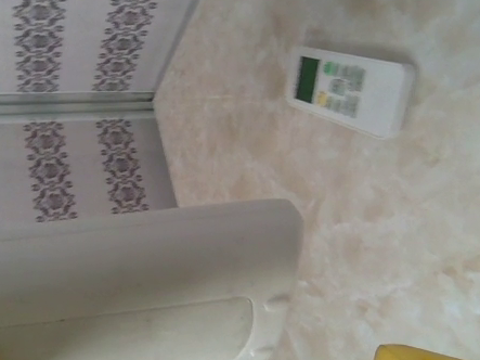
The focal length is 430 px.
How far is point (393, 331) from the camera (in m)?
0.340
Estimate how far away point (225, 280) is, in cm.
9.1
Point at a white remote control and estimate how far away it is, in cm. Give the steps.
Position in the image: (360, 92)
Edge pixels: (343, 123), (354, 55)
Apparent size = sqrt((354 - 343)^2 + (123 - 55)^2) = 69 px
True size: about 5.3 cm
Distance = focal length * true size / apparent size = 430 * 5.3 / 69 = 33.0 cm
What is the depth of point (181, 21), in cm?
66.3
